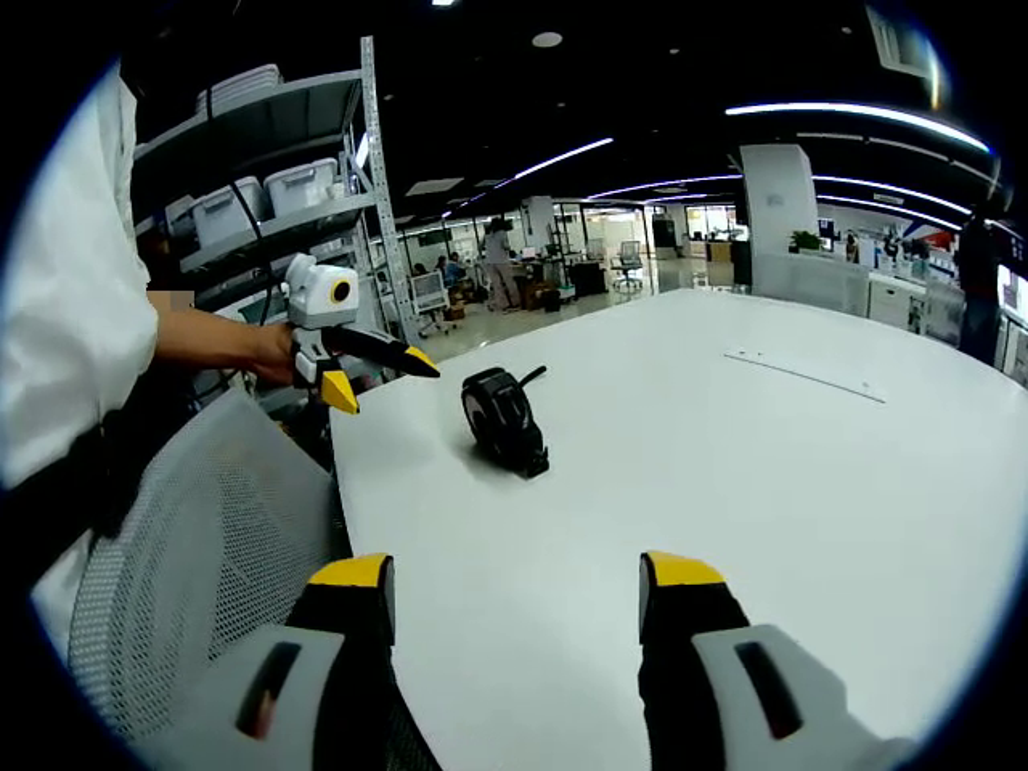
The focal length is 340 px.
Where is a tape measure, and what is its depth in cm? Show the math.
Position in the image: (503, 421)
Edges: (502, 368), (506, 467)
Span in the image = √((506 - 502)² + (467 - 368)²) = 99 px
Actual span ≈ 9.6 cm
Distance = focal length × actual span / span in the image = 340 × 9.6 / 99 = 33.0 cm
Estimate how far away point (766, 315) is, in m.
0.661
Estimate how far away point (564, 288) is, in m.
4.670
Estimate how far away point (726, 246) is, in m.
4.476
